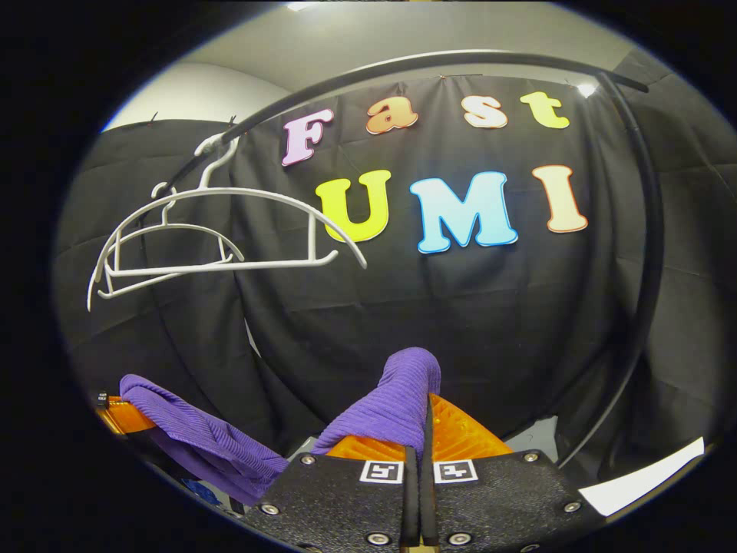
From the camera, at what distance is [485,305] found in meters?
0.799

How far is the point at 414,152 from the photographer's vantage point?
858 mm

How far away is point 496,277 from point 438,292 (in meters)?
0.219

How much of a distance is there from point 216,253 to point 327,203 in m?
0.602

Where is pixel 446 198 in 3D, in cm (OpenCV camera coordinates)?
(27.4, -32.7, 82.4)

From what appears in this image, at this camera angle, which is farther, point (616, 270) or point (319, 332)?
point (319, 332)

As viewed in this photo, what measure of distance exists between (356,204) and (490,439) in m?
0.992

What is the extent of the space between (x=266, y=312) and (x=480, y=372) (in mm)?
980

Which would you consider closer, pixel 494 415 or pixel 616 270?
pixel 616 270

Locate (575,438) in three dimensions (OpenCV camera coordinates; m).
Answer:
(0.898, 0.876, 0.579)

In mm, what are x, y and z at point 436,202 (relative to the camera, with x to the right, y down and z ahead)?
(239, -311, 838)

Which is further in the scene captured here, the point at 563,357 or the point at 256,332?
the point at 256,332

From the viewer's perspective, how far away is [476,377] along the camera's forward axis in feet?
2.695

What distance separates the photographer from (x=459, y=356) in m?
0.836

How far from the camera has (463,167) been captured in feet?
2.613

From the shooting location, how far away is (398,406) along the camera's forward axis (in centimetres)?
10.9

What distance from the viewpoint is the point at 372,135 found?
909 millimetres

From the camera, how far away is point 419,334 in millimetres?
881

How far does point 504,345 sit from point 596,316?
426mm

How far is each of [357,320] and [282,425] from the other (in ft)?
2.638

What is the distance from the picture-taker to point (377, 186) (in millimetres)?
930
